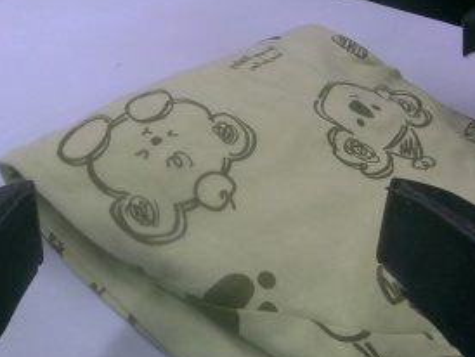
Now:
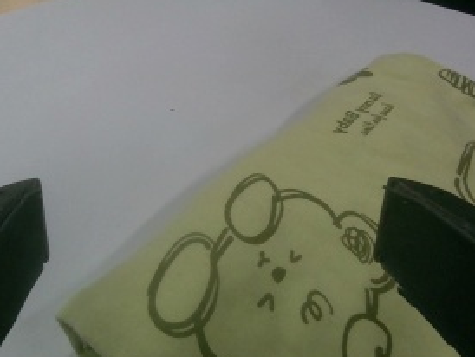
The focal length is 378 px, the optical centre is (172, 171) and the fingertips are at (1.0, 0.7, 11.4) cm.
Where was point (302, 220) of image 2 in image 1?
[185, 115]
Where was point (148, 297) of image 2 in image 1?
[58, 145]
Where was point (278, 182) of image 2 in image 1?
[174, 94]
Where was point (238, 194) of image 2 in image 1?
[140, 98]
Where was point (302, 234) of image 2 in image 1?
[182, 122]
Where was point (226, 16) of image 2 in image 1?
[178, 1]
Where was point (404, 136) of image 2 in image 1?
[284, 72]
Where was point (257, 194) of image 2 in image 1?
[155, 99]
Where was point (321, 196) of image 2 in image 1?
[204, 103]
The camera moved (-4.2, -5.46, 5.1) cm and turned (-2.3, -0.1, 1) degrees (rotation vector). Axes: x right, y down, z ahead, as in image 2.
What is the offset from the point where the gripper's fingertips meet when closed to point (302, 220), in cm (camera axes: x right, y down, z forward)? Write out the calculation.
Same point in image 1: (185, 115)
Lens distortion: small
Corrected for the turn = (185, 115) rotated by (2.3, 0.1, -1) degrees = (185, 99)
Disparity in y = 99 - 220 = -121 px
Pixels from centre = 99 - 171 = -72 px
Depth = (focal length × move down - pixels from centre × move ahead) / disparity = (378 × (-5.46) - (-72) × 5.1) / (-121) = (-2063.88 - (-367.2)) / (-121) = -1696.68 / (-121) = 14.0 cm
Right of the camera = (x - centre x) × depth / focal length = (302 - 172) × 14.0 / 378 = 4.8 cm
Down from the camera = (y - centre y) × depth / focal length = (220 - 171) × 14.0 / 378 = 1.8 cm
Offset = (right, down, depth) - fingertips = (4.8, 1.8, 14.0) - (1.0, 0.7, 11.4) = (3.8, 1.1, 2.6) cm
If I closed now, would that point be between the fingertips? no
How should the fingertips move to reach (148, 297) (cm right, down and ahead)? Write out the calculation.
Same point in image 1: (58, 145)
Lens distortion: small
Corrected for the turn = (58, 145) rotated by (2.3, 0.1, -1) degrees = (58, 132)
Disparity in y = 132 - 297 = -165 px
Pixels from centre = 132 - 171 = -39 px
Depth = (focal length × move down - pixels from centre × move ahead) / disparity = (378 × (-5.46) - (-39) × 5.1) / (-165) = (-2063.88 - (-198.9)) / (-165) = -1864.98 / (-165) = 11.3 cm
Right of the camera = (x - centre x) × depth / focal length = (148 - 172) × 11.3 / 378 = -0.7 cm
Down from the camera = (y - centre y) × depth / focal length = (297 - 171) × 11.3 / 378 = 3.8 cm
Offset = (right, down, depth) - fingertips = (-0.7, 3.8, 11.3) - (1.0, 0.7, 11.4) = (-1.7, 3.1, -0.1) cm
If I closed now, would that point be between the fingertips? no
